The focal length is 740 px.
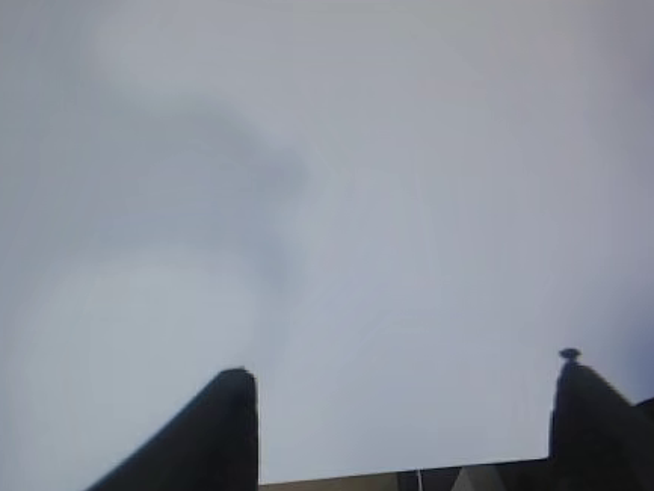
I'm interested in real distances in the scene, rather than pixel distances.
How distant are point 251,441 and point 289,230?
0.244 metres

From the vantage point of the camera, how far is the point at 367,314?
0.355m

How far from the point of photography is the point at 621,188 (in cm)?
34.6

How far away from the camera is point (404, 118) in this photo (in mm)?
353

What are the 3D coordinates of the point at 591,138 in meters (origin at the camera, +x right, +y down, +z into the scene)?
(0.127, -0.051, 0.347)

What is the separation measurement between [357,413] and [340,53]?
17.2cm

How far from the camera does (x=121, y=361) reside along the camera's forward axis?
14.30 inches

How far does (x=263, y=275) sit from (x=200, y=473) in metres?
0.267

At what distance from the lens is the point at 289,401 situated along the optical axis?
358mm

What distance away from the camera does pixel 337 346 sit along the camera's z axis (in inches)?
14.01

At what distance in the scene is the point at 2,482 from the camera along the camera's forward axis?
36.8 centimetres

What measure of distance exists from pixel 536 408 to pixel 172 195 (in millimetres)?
201

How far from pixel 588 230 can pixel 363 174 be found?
111mm

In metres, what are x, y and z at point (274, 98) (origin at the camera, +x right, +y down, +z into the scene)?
(-0.025, -0.070, 0.357)

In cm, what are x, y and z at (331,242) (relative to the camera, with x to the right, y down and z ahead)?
(0.2, -0.1, 35.6)

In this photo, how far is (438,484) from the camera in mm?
1083

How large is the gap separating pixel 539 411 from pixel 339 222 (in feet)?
0.431

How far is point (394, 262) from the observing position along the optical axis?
0.354m
